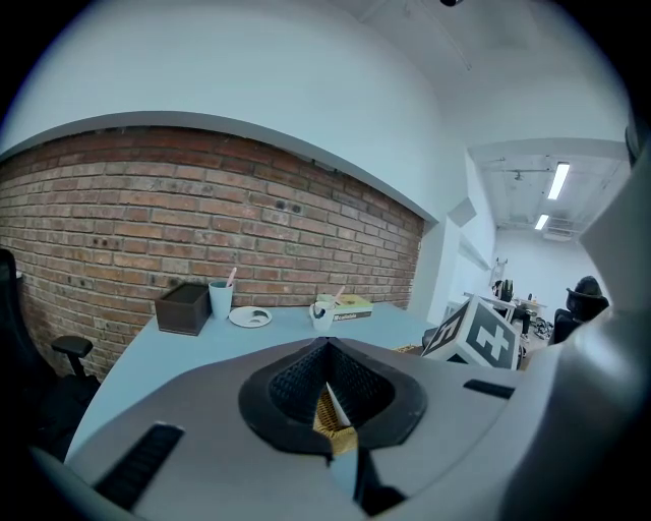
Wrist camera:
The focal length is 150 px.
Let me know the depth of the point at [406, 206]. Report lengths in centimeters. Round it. Around 90 cm.
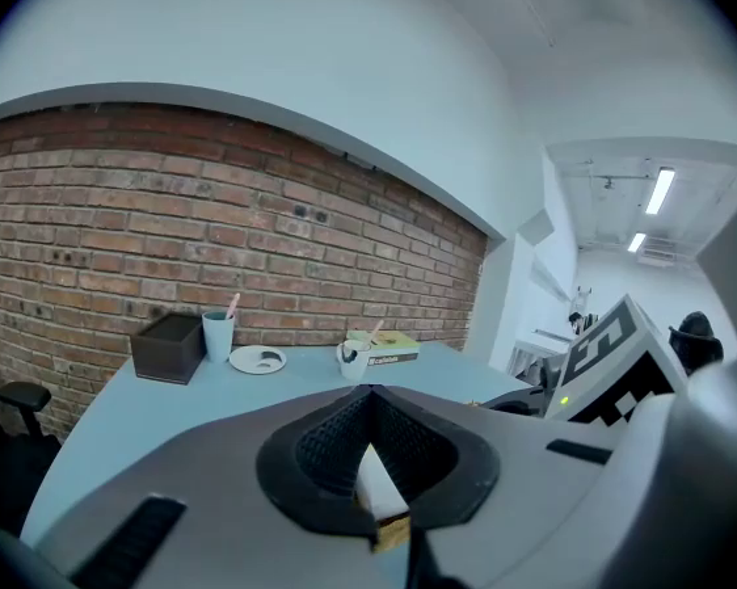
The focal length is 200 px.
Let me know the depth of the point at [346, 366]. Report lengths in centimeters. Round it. Around 51 cm.
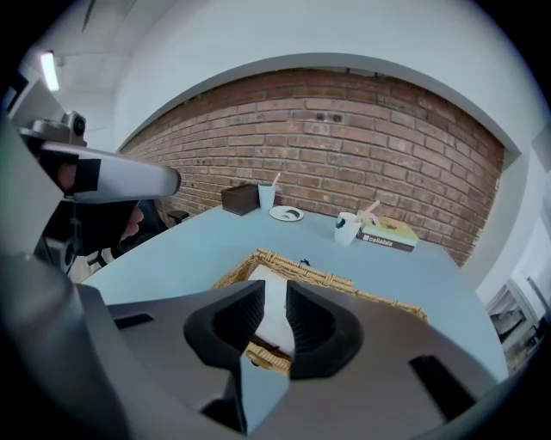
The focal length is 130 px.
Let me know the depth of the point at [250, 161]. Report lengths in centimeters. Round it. Around 65 cm.
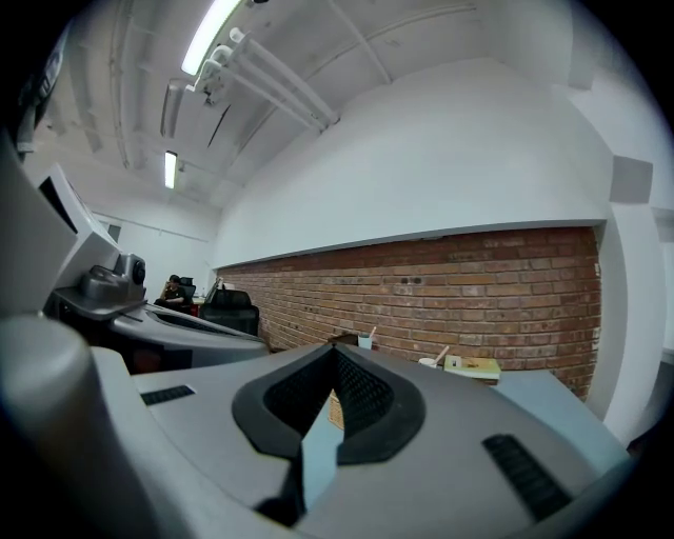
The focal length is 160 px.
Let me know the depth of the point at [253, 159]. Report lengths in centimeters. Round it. Around 214 cm.
